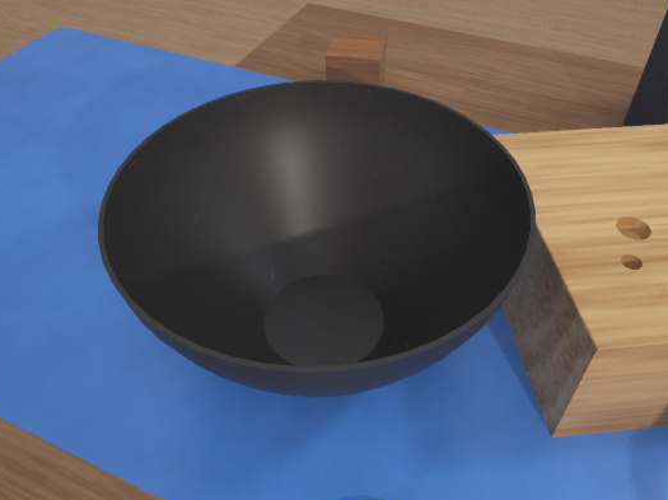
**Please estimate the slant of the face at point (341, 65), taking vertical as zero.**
0 deg

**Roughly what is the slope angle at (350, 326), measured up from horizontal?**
0 deg

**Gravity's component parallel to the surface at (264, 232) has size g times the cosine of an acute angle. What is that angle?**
41 deg

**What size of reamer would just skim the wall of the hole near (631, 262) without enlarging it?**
0.9 centimeters

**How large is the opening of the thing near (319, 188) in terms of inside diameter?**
17.2 centimeters

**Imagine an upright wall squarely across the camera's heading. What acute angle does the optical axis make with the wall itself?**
44 deg

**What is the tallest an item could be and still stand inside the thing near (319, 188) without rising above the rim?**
8.8 centimeters

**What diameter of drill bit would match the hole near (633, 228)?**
1.5 centimeters

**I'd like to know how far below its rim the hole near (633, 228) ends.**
0.8 centimeters

